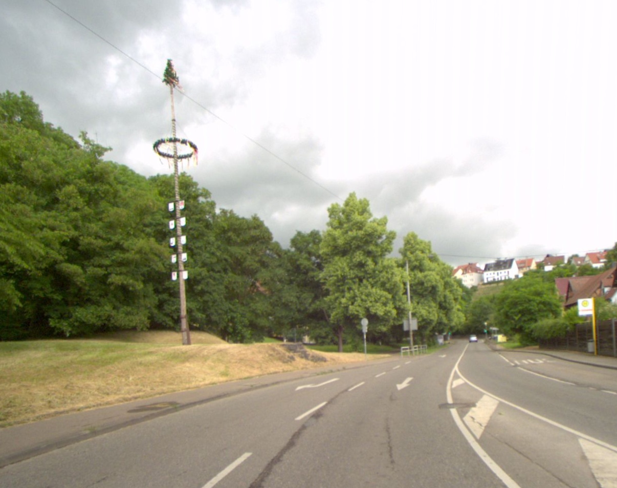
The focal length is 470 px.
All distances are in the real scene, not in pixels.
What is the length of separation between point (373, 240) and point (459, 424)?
3477 cm

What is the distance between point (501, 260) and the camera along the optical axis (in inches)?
1377

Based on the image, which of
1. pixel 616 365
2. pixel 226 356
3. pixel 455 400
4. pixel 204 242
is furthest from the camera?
pixel 204 242

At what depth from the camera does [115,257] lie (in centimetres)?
3604

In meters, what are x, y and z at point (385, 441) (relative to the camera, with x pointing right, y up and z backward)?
(1.30, -3.25, -7.22)

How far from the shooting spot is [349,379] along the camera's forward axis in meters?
19.7

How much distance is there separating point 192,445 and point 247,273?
54909 millimetres

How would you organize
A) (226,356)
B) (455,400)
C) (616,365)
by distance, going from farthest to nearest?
(226,356)
(616,365)
(455,400)

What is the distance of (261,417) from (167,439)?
8.85 ft

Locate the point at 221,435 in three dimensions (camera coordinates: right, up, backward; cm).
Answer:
(-165, -361, -843)

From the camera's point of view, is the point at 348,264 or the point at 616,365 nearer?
the point at 616,365

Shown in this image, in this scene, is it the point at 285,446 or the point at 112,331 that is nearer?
the point at 285,446

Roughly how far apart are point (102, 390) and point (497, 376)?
49.2 feet

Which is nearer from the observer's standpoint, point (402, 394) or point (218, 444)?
point (218, 444)

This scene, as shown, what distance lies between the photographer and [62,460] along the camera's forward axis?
698 cm

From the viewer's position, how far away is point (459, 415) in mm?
9288

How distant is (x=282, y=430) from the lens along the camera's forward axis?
341 inches

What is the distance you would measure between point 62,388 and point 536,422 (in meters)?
12.6

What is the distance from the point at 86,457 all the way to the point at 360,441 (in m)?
4.45

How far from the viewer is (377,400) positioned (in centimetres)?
1250

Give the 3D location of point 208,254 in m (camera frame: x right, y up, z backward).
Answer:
(-9.52, -1.21, -46.84)

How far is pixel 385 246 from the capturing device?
4315cm

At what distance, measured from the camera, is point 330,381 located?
18.9m
